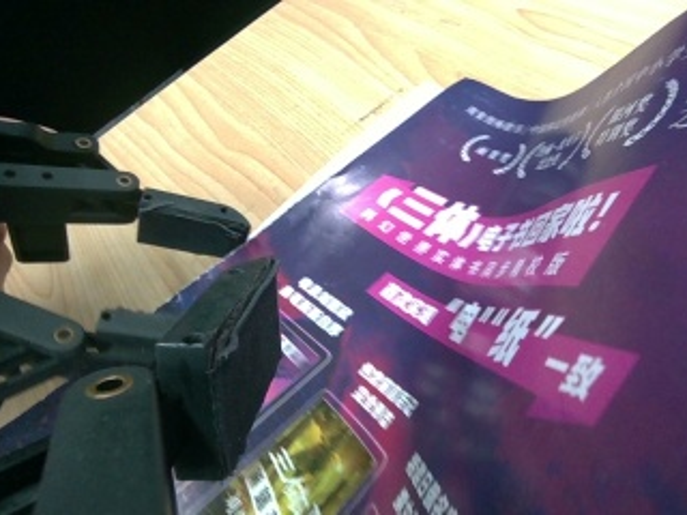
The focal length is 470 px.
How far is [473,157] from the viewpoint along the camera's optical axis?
0.590 ft

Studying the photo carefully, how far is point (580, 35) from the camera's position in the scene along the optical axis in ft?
0.736

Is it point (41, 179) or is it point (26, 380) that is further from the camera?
point (41, 179)

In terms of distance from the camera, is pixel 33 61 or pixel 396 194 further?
pixel 33 61

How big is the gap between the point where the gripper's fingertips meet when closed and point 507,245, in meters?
0.052

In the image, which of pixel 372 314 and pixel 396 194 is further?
pixel 396 194

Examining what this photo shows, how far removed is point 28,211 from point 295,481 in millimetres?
126

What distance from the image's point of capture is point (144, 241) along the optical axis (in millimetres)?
185

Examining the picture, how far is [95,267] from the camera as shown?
254mm

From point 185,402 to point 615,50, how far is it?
24.1 centimetres

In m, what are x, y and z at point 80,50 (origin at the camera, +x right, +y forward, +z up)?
(-0.609, 1.129, 0.483)

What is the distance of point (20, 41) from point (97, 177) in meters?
1.151

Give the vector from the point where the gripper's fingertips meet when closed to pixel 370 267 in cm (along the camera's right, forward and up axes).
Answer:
(-0.8, 5.7, 0.3)

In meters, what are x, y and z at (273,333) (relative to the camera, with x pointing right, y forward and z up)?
(-0.013, 0.092, -0.015)

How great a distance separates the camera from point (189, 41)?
128.2 cm

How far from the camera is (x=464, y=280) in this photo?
0.152 meters

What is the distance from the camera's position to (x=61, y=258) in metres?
0.192

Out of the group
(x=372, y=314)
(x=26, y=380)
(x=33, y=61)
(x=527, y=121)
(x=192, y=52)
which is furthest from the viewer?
(x=192, y=52)

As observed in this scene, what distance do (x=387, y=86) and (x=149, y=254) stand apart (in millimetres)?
153

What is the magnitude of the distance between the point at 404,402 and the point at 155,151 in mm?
229

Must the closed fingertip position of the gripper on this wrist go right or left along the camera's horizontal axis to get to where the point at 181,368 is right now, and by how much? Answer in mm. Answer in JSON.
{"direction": "left", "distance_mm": 41}

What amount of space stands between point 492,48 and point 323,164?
0.109 metres

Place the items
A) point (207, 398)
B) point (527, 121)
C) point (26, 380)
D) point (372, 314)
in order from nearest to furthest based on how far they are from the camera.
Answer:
point (207, 398) < point (26, 380) < point (372, 314) < point (527, 121)

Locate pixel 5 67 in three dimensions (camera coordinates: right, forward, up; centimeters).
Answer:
(-72.8, 106.3, 41.2)

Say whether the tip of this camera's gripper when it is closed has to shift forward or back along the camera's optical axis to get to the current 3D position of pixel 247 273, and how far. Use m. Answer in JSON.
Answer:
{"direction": "back", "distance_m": 0.019}

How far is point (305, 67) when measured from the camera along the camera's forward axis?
0.285 m

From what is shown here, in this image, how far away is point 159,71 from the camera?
128.4 centimetres
